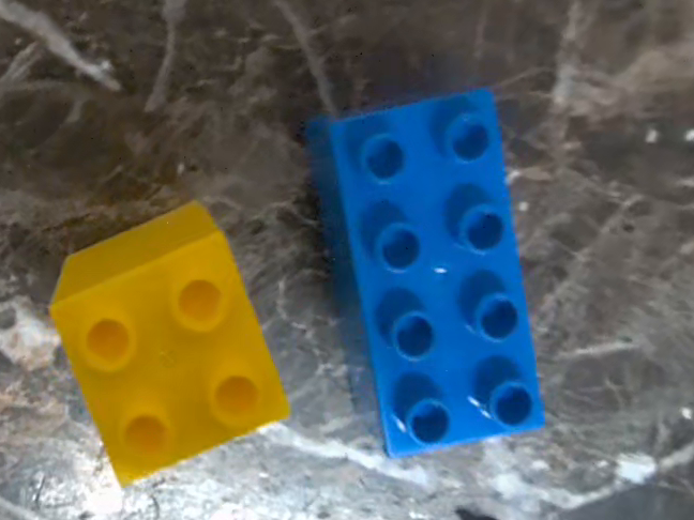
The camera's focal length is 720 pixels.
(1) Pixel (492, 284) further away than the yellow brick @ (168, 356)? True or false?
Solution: True
